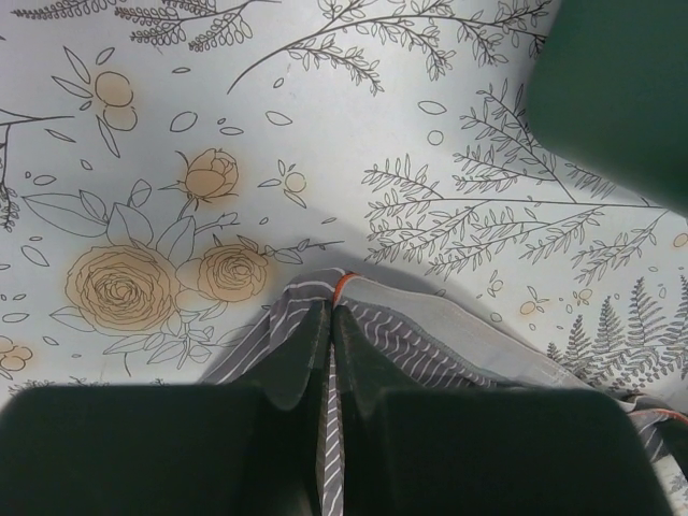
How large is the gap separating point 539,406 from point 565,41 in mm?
144

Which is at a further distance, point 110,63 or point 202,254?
point 202,254

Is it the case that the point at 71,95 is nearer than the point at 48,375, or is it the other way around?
the point at 71,95

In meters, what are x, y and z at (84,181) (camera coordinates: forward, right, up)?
(0.137, -0.083, 0.027)

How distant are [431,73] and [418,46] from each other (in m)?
0.010

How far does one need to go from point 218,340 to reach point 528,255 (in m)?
0.145

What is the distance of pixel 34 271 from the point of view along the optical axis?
0.484 feet

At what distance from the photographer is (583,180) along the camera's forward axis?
18.3 cm

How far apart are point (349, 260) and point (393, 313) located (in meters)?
0.038

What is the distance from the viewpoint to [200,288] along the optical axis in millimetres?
166

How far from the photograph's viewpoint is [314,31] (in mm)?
132

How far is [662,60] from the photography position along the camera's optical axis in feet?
0.331

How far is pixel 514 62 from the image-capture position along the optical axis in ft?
0.496

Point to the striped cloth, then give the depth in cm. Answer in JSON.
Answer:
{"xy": [430, 333], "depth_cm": 20.7}

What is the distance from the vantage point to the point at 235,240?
0.159 m

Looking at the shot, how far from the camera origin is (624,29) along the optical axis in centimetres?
11.4

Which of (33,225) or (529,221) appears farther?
(529,221)

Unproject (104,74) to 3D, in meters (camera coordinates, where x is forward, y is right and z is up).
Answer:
(0.125, -0.069, 0.056)
